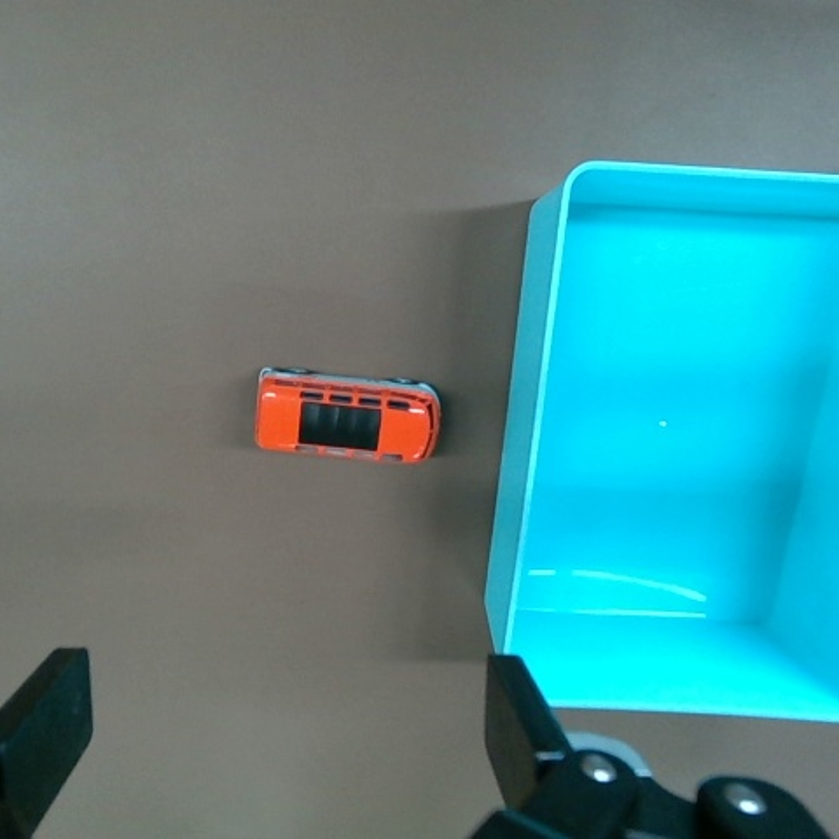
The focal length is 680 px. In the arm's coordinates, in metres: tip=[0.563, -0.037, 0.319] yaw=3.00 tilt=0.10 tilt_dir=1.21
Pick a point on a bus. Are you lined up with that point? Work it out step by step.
Bus: at (350, 418)
Spot straight below the gripper: (325, 425)
Offset right in the picture ≈ 0.016 m
Offset up in the picture ≈ 0.004 m
Picture right, in the arm's axes = (cos(yaw), sin(yaw)) = (cos(3.00), sin(3.00)) = (-0.990, 0.141)
Picture up, in the arm's axes = (-sin(yaw), cos(yaw)) = (-0.141, -0.990)
Move = offset right × picture right + offset up × picture up = 0.016 × (-0.990, 0.141) + 0.004 × (-0.141, -0.990) = (-0.016, -0.002) m
New position = tip + move = (0.563, -0.037) + (-0.016, -0.002) = (0.547, -0.039) m
Distance to move = √((-0.016)² + (-0.002)²) = 0.016 m
Lined up (within 0.02 m)? 0.016 < 0.02, so yes
